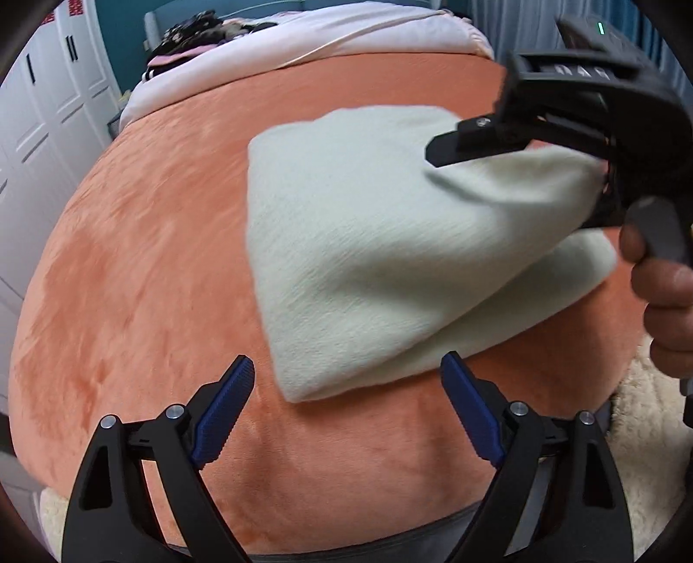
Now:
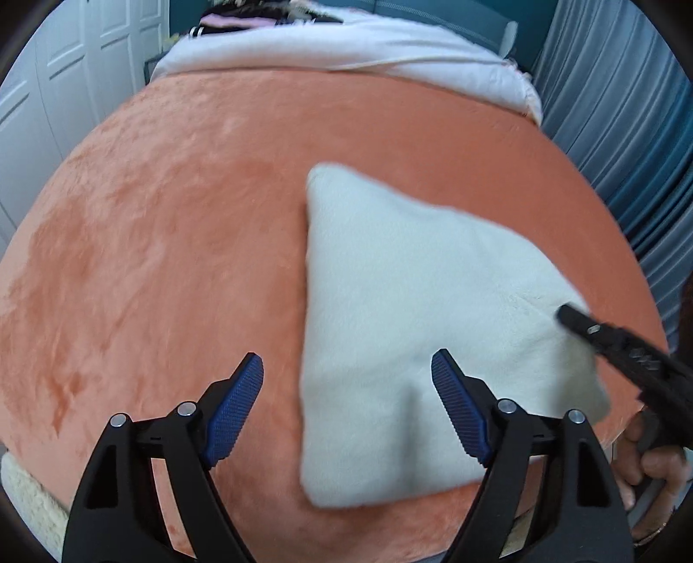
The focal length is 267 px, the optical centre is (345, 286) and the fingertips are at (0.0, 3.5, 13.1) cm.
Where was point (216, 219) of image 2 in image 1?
[216, 188]
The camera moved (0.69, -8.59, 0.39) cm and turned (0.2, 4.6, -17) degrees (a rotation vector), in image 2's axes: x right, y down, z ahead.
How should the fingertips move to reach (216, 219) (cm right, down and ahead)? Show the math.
In image 1: (216, 188)
Lens distortion: too large to triangulate
Estimated depth ≈ 25.9 cm
Right of the camera ≈ -13.9 cm
Down from the camera ≈ -7.2 cm
Offset = (right, down, depth) - fingertips = (-13.9, -7.2, 25.9) - (0.0, 3.5, 13.1) = (-13.9, -10.7, 12.8) cm
Between the fingers? no
